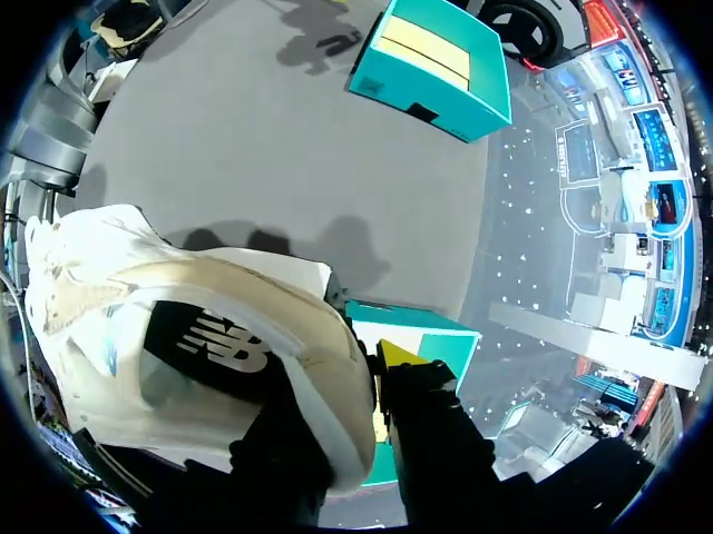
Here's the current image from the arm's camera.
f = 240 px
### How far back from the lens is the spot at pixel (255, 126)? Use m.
0.349 m

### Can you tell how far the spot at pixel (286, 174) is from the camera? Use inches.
14.7 in

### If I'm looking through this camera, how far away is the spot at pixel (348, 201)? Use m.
0.405 m

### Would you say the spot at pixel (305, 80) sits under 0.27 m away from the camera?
no

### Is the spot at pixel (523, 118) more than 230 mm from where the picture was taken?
yes

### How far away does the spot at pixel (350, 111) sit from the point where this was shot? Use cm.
39.5 cm

